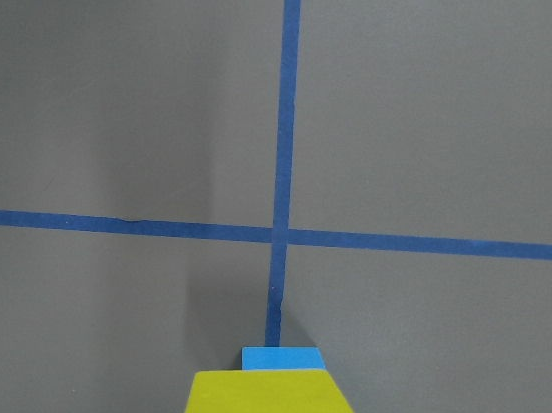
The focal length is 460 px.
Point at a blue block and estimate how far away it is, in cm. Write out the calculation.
Location: (282, 357)
Opposite edges: (241, 359), (322, 359)
Apparent size = 322 - 241 = 81 px
Actual size: about 5.0 cm
Depth = focal length * actual size / apparent size = 460 * 5.0 / 81 = 28.4 cm
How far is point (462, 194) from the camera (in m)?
0.291
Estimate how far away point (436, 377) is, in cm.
30.4
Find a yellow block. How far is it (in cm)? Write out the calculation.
Location: (267, 402)
Opposite edges: (189, 400), (345, 400)
Apparent size = 345 - 189 = 156 px
Actual size: about 5.1 cm
Depth = focal length * actual size / apparent size = 460 * 5.1 / 156 = 15.0 cm
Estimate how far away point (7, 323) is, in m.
0.306
